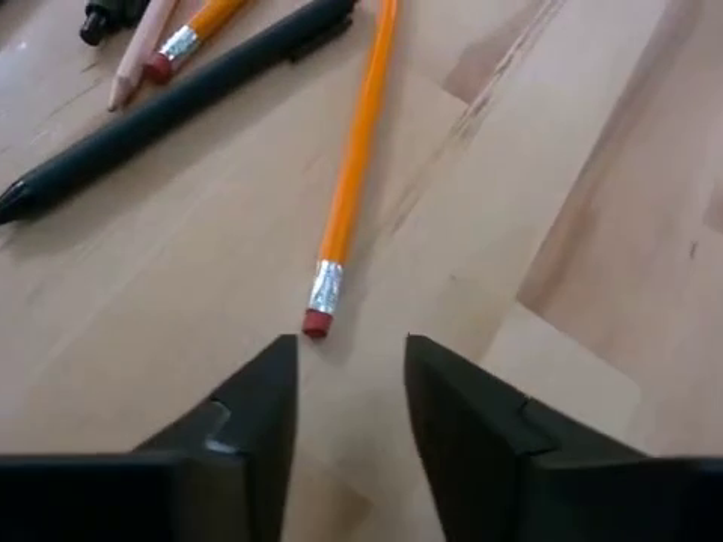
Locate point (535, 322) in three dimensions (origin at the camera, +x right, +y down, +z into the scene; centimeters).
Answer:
(5.2, 1.6, 15.1)

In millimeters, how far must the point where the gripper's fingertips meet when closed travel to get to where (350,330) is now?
26

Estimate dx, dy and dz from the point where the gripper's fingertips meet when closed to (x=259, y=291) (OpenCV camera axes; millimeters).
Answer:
(-28, -14, 23)

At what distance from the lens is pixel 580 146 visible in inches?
7.18

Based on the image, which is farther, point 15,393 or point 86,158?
point 86,158

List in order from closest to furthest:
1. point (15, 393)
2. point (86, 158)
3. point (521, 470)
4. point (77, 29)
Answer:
point (521, 470) < point (15, 393) < point (86, 158) < point (77, 29)

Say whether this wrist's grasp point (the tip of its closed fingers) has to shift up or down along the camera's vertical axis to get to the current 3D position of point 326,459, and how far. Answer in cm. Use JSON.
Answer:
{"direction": "down", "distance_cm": 2.7}

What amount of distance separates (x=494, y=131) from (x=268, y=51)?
0.08 m

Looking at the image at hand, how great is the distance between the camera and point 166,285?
0.417 feet

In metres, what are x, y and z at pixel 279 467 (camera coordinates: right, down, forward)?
(-0.013, 0.032, 0.077)

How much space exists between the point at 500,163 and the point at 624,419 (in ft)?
0.29

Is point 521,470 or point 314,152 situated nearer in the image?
point 521,470

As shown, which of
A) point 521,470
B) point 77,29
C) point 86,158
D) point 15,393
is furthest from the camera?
point 77,29

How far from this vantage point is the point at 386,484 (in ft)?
0.40

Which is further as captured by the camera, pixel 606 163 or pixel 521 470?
pixel 606 163

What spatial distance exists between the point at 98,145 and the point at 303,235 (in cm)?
6.3

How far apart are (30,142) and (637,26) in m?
0.24

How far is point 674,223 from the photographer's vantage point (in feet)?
0.58

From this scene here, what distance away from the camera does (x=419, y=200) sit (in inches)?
6.19

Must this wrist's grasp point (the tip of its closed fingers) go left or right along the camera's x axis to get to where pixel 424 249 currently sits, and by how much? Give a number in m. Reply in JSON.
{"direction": "right", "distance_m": 0.019}

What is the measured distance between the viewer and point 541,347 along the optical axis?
14.8 centimetres

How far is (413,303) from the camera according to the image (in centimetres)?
14.4

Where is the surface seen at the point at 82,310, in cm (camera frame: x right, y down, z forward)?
(-7.2, 1.0, 11.9)

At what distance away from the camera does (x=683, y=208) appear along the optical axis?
18.2cm

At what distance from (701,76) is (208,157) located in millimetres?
205

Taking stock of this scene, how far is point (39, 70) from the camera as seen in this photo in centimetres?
14.2

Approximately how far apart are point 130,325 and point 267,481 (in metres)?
0.07
